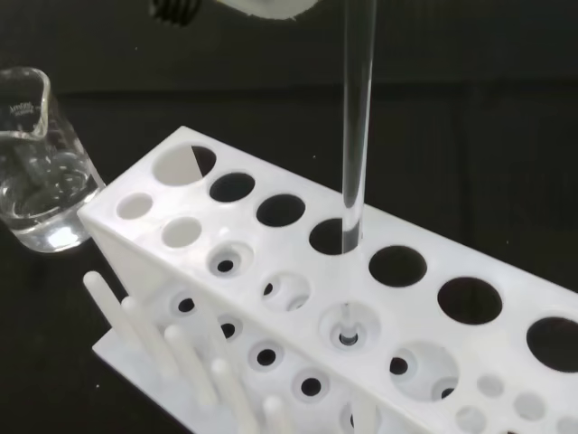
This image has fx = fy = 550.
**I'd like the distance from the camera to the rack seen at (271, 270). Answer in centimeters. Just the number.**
21.5

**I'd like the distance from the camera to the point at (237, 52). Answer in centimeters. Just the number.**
49.5

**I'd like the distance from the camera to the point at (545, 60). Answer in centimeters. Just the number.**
42.5

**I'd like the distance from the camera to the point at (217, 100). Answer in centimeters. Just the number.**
45.0

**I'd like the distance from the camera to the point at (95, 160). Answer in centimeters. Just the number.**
41.9

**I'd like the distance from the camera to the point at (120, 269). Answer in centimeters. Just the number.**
28.1

